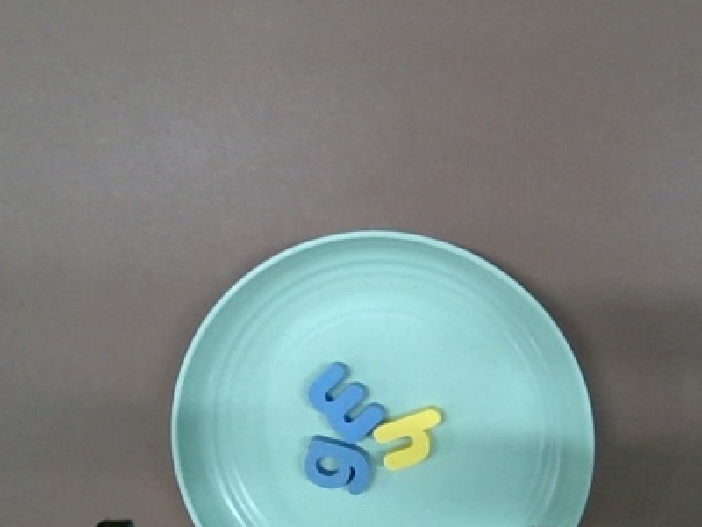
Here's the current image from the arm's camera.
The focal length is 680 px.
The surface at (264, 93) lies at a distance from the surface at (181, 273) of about 3.9 inches.
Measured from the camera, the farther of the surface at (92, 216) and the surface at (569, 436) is the surface at (92, 216).
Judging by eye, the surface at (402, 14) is 13.0 inches from the camera.
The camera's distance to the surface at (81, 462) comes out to 14.4 inches.
